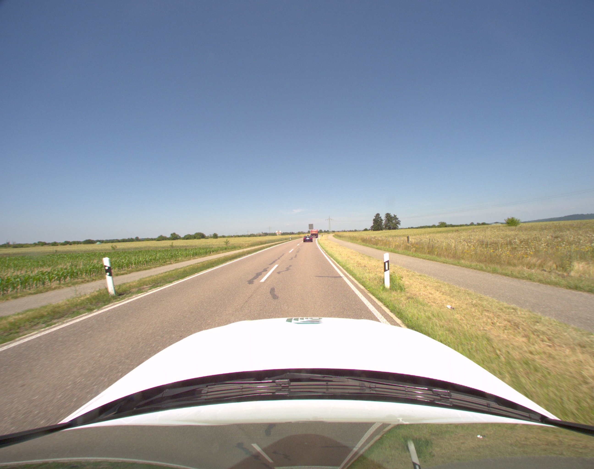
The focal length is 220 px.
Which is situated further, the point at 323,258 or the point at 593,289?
the point at 323,258

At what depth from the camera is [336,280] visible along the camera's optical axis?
7.33m

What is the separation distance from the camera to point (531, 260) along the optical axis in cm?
924

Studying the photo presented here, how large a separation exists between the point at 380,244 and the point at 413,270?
1720cm

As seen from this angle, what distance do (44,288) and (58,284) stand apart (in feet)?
2.30

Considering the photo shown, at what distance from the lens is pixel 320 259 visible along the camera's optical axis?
45.1ft

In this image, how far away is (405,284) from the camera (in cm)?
669

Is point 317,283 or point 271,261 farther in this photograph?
point 271,261

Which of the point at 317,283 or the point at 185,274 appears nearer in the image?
the point at 317,283

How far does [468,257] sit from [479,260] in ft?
2.95

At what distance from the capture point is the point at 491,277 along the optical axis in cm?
827

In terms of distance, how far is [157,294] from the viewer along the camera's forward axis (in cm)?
590

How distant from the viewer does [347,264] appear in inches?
406

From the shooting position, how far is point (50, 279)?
10.0m

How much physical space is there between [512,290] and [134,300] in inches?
407

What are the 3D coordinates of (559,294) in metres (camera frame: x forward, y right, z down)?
(5.95, 6.91, 1.62)

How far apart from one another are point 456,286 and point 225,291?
699 centimetres

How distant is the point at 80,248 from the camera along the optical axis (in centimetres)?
4699

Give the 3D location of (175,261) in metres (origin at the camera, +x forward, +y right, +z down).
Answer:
(18.09, -10.24, 2.29)

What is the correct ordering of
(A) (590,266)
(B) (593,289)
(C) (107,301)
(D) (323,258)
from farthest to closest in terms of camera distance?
(D) (323,258) > (A) (590,266) > (B) (593,289) > (C) (107,301)

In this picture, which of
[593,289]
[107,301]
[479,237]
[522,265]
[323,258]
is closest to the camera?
[107,301]

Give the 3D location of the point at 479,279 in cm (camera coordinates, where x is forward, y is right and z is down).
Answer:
(799, 640, 166)

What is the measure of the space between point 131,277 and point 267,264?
7108mm
